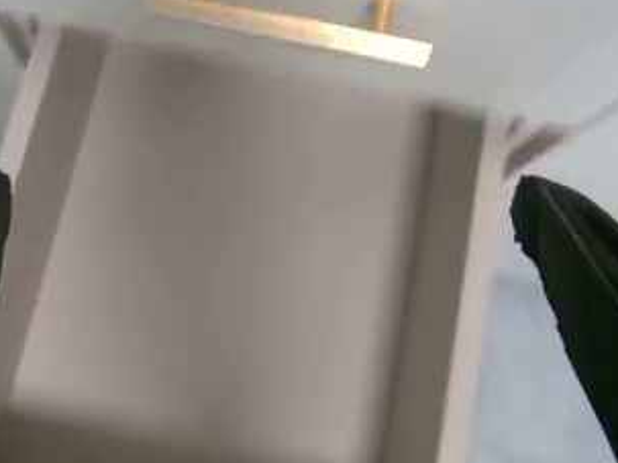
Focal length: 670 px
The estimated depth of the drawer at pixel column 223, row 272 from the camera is 60.6 centimetres.
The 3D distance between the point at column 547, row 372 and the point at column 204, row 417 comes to 55.2 centimetres.
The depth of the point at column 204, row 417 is 57.2 centimetres.
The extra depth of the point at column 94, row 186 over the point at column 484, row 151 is 10.5 centimetres.
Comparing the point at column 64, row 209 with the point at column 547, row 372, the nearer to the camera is the point at column 64, row 209.
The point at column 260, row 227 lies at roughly 61.4 centimetres from the camera.
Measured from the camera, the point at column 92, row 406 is 56.1 centimetres away.
